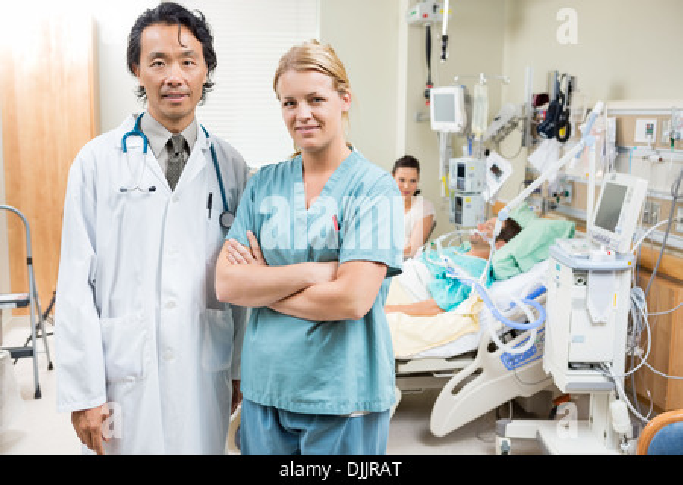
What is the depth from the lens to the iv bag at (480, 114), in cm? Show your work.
Edges: (482, 82), (478, 139)
True span across the line of sight ~ 30.8 cm
Apparent span = sqrt((482 - 478)**2 + (139 - 82)**2) = 57 px
Focal length ~ 660 px
Distance from the camera = focal length * true span / apparent span = 660 * 30.8 / 57 = 356.6 cm
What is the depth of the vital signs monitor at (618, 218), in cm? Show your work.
Edges: (628, 174), (607, 245)
True span across the line of sight ~ 25.3 cm
Apparent span = sqrt((628 - 607)**2 + (245 - 174)**2) = 74 px
Distance from the camera = focal length * true span / apparent span = 660 * 25.3 / 74 = 225.6 cm
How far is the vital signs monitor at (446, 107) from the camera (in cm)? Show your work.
Edges: (448, 86), (448, 133)
True span across the line of sight ~ 26.8 cm
Apparent span = 133 - 86 = 47 px
Distance from the camera = focal length * true span / apparent span = 660 * 26.8 / 47 = 376.3 cm
